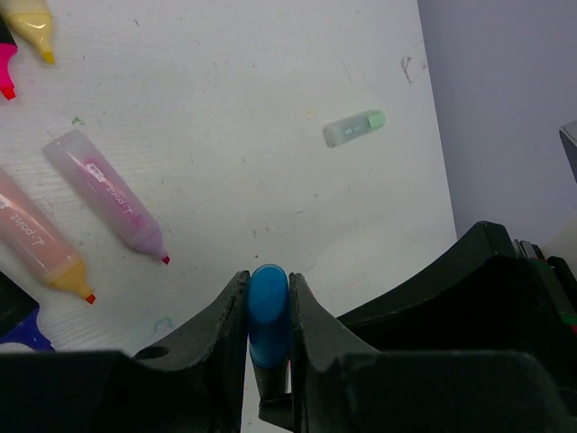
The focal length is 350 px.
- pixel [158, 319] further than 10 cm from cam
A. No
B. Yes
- B
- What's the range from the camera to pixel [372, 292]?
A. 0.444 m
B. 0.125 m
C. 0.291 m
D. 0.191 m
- A
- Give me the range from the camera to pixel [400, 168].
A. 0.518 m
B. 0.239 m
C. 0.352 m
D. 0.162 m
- A
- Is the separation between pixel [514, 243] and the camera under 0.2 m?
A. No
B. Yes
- B
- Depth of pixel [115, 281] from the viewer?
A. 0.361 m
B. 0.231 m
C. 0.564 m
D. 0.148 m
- B
